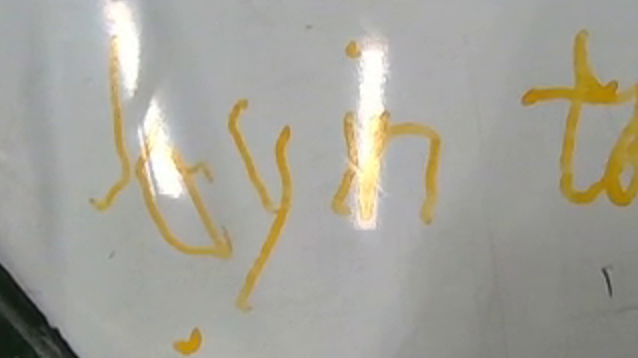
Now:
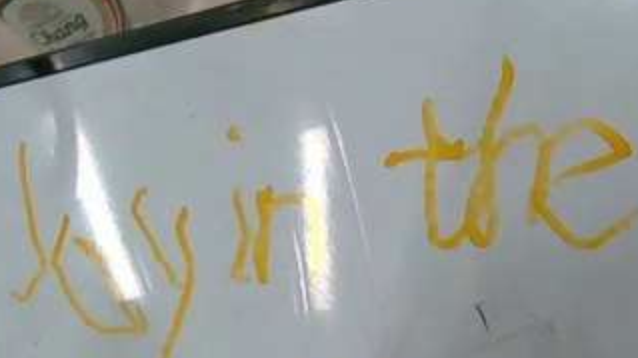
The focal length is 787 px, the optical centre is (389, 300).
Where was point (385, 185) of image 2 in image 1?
[518, 124]
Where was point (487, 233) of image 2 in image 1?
[628, 190]
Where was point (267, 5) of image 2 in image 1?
out of view
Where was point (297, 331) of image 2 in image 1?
[396, 273]
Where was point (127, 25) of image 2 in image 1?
out of view
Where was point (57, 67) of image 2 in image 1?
out of view
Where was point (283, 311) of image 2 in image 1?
[383, 250]
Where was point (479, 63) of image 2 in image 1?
out of view
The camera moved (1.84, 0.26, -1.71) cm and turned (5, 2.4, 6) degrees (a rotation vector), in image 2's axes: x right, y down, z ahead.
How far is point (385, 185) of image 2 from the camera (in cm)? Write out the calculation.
In image 1: (518, 124)
Lens distortion: small
Corrected for the turn = (518, 124) rotated by (-5, -2.4, -6) degrees = (468, 185)
Disparity in x = 468 - 385 = 83 px
Pixels from centre = 468 - 389 = 79 px
Depth = (focal length · move right - pixels from centre · move ahead) / disparity = (787 · 1.84 - 79 · (-1.71)) / 83 = (1448.08 - (-135.09)) / 83 = 1583.17 / 83 = 19.1 cm
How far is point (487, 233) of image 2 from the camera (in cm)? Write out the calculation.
In image 1: (628, 190)
Lens distortion: small
Corrected for the turn = (628, 190) rotated by (-5, -2.4, -6) degrees = (581, 238)
Disparity in x = 581 - 487 = 94 px
Pixels from centre = 581 - 389 = 192 px
Depth = (focal length · move right - pixels from centre · move ahead) / disparity = (787 · 1.84 - 192 · (-1.71)) / 94 = (1448.08 - (-328.32)) / 94 = 1776.4 / 94 = 18.9 cm
